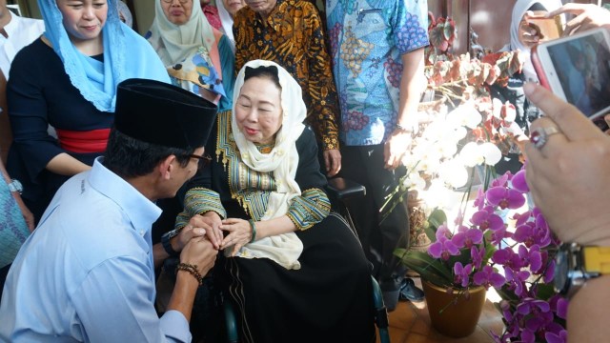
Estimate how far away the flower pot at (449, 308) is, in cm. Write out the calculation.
Edges: (423, 291), (485, 291)
Actual span ≈ 25.7 cm
Span in the image = 485 - 423 = 62 px
Focal length ≈ 410 px
Depth = focal length × actual span / span in the image = 410 × 25.7 / 62 = 170.0 cm
